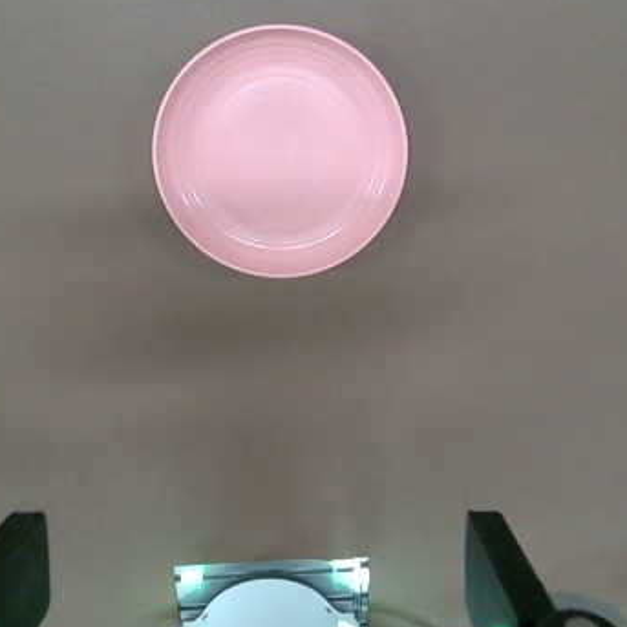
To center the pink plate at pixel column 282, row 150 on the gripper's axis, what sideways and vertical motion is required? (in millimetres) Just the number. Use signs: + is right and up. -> -8, 114
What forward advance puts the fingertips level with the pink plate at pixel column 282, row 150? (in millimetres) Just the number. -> 419
